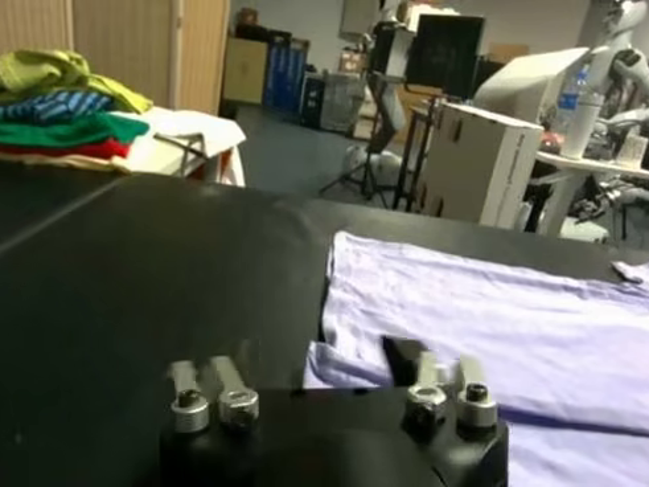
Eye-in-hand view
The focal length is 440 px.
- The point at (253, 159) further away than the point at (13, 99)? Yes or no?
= yes
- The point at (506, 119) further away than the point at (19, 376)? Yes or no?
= yes
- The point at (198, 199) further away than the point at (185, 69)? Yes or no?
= no
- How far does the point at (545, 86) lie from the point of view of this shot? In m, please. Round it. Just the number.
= 2.3
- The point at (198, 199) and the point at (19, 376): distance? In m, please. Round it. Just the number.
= 0.3
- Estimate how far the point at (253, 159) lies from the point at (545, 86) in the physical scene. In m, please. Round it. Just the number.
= 2.6
